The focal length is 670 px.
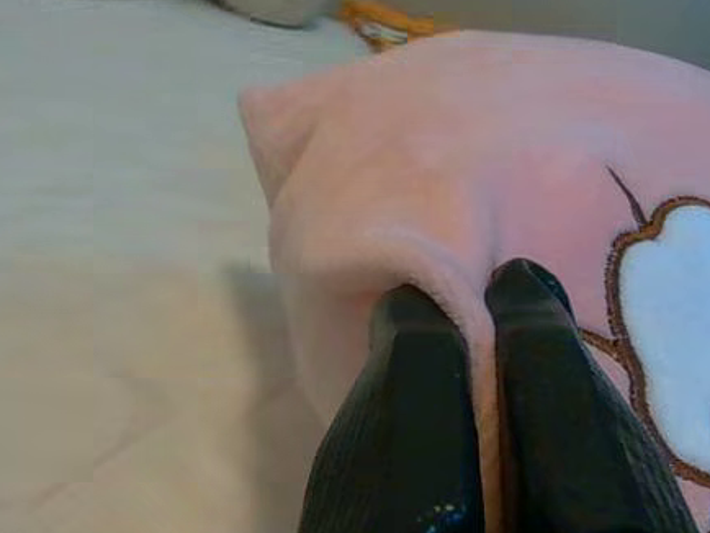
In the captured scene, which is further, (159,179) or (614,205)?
(159,179)

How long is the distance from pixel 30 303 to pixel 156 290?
6.6 centimetres

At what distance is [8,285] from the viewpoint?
0.383 meters

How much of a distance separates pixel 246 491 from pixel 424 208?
0.770 feet

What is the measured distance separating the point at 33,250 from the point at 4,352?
0.089 metres

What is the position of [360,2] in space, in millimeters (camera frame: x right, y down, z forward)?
(10, -446, 1114)

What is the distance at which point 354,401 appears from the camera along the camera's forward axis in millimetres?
71

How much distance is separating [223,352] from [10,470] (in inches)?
4.61

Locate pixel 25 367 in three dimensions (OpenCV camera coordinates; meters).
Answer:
(-0.160, 0.049, 0.340)

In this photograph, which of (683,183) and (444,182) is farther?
(683,183)

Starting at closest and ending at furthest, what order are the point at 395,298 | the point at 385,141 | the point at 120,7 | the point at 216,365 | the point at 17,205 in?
the point at 395,298, the point at 385,141, the point at 216,365, the point at 17,205, the point at 120,7

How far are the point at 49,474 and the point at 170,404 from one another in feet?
0.204

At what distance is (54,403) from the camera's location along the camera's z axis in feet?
1.070

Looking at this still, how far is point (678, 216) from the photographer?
5.71 inches

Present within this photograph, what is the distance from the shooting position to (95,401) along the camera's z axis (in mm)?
332

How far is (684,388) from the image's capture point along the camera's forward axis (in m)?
0.115

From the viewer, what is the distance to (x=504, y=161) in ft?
0.445

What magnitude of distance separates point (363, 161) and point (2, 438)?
24.3 cm

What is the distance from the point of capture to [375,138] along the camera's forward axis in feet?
0.504

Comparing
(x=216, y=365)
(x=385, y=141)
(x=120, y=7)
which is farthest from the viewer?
(x=120, y=7)

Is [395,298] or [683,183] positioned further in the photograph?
[683,183]

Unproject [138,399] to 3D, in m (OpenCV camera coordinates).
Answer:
(-0.106, 0.065, 0.339)

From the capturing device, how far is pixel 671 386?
114mm
